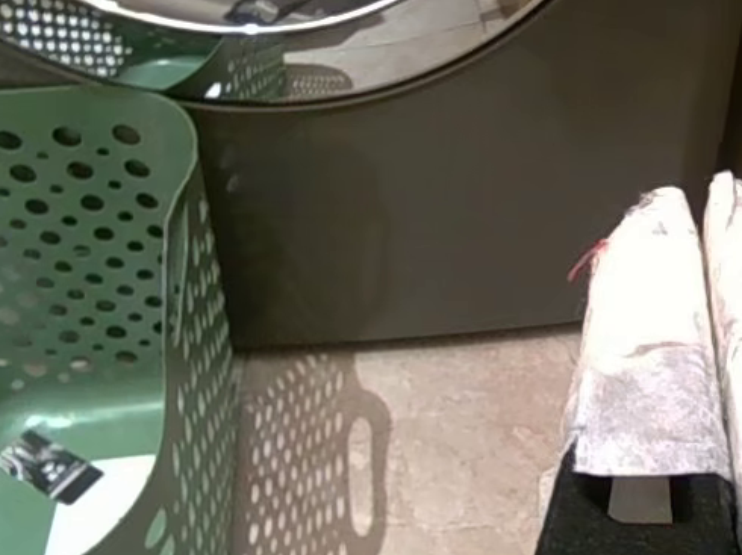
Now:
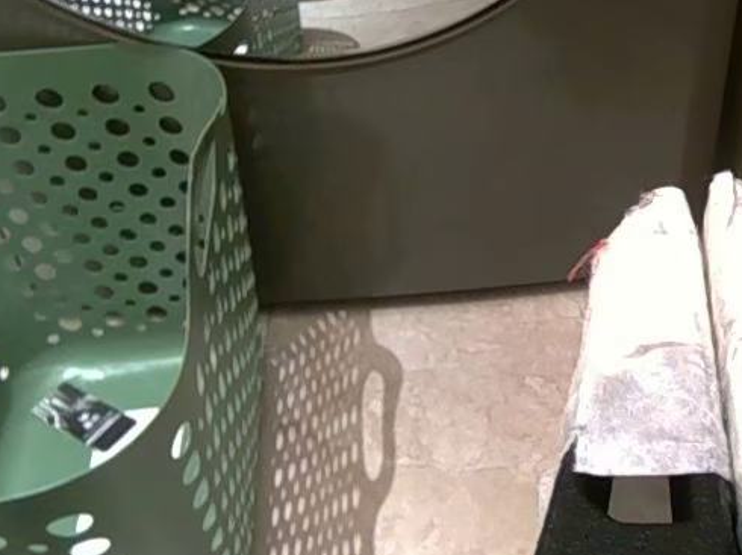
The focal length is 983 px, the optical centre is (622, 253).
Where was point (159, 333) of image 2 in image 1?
[129, 378]
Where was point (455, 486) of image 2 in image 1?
[437, 547]
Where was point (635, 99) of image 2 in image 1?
[631, 142]
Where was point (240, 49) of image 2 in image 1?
[212, 91]
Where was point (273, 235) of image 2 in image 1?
[248, 277]
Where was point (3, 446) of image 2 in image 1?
out of view
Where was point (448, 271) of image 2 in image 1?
[434, 315]
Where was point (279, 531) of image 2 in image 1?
out of view
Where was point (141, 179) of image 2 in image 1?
[107, 223]
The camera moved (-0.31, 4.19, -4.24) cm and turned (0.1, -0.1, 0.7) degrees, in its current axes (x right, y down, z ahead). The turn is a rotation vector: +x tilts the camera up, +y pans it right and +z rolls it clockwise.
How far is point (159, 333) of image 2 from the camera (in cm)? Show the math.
Match in image 1: (129, 378)
Lens distortion: small
With the camera's turn undone = (129, 378) rotated by (-0.1, 0.1, -0.7) degrees = (133, 386)
Parallax in y = 386 - 333 = 53 px
Pixels from centre = 386 - 253 = 133 px
Depth = (focal length * move down - pixels from centre * move ahead) / parallax = (983 * 4.19 - 133 * (-4.24)) / 53 = (4118.77 - (-563.92)) / 53 = 4682.69 / 53 = 88.4 cm
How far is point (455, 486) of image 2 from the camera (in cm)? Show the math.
Match in image 1: (437, 547)
Lens distortion: small
With the camera's turn undone = (437, 547) rotated by (-0.1, 0.1, -0.7) degrees = (442, 551)
Parallax in y = 551 - 486 = 65 px
Pixels from centre = 551 - 253 = 298 px
Depth = (focal length * move down - pixels from centre * move ahead) / parallax = (983 * 4.19 - 298 * (-4.24)) / 65 = (4118.77 - (-1263.52)) / 65 = 5382.29 / 65 = 82.8 cm
